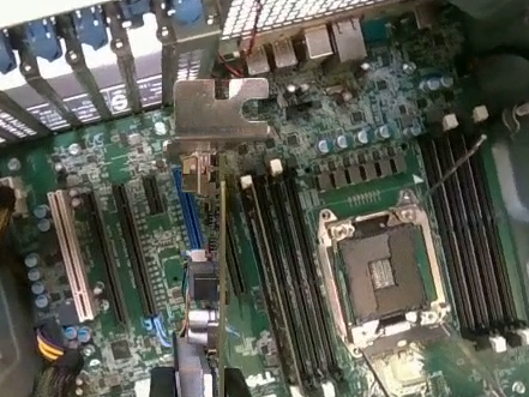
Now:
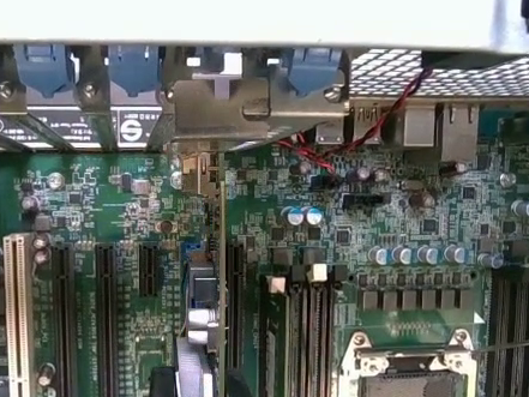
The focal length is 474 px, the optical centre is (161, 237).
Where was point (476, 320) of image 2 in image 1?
[416, 180]
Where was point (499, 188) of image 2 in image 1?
[405, 76]
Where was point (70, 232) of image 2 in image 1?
[92, 183]
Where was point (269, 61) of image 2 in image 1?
[169, 13]
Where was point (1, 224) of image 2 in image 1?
[44, 189]
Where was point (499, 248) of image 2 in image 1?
[419, 121]
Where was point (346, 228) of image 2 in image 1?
[293, 133]
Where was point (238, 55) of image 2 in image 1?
[151, 15]
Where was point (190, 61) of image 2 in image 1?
[124, 24]
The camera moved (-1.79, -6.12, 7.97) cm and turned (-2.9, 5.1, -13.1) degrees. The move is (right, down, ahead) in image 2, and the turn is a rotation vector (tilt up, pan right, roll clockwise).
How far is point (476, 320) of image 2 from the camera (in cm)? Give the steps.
In image 1: (416, 180)
Lens distortion: too large to triangulate
Depth by eye ~ 24.6 cm
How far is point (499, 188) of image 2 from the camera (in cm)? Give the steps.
In image 1: (405, 76)
Lens distortion: too large to triangulate
Depth by eye ~ 24.0 cm
